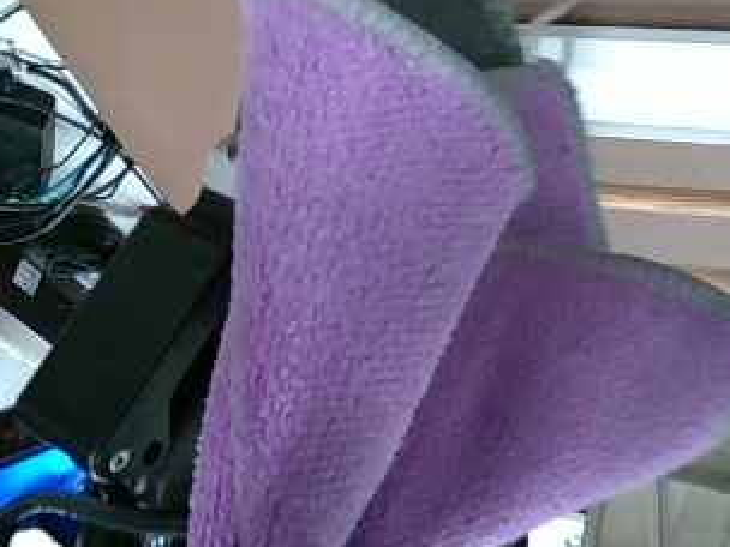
Where along the depth axis is point (150, 418), counting from the camera? Roughly is fine. Say it as you would aloud. Answer: Twenty-four centimetres
Give me the depth of point (414, 471). Roughly is fine. Say it as you would aloud. Answer: Eighteen centimetres
Quick one: depth of the folds seen at (395, 365)? Roughly is fine. Say it as you would aloud. Answer: Fifteen centimetres
how much behind point (241, 471) is point (82, 106)
Roughly is fine. Say it as you would aloud. Answer: Sixty-three centimetres
